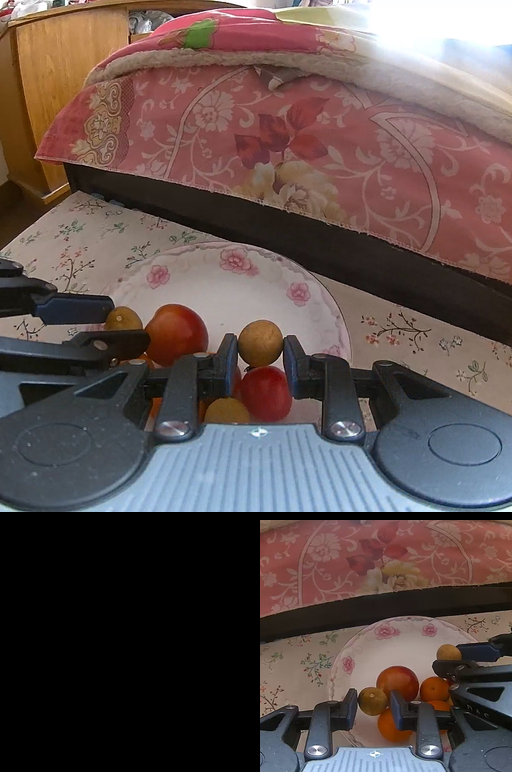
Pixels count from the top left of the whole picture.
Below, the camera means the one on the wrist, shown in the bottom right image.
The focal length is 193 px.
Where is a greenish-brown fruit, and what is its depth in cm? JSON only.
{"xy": [373, 701], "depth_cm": 14.3}
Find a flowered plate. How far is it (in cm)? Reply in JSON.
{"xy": [401, 640], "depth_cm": 24.4}
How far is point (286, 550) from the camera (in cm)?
21.2
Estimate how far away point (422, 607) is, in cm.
27.6
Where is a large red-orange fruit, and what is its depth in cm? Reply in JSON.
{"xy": [397, 683], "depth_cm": 17.4}
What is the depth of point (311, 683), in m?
0.229
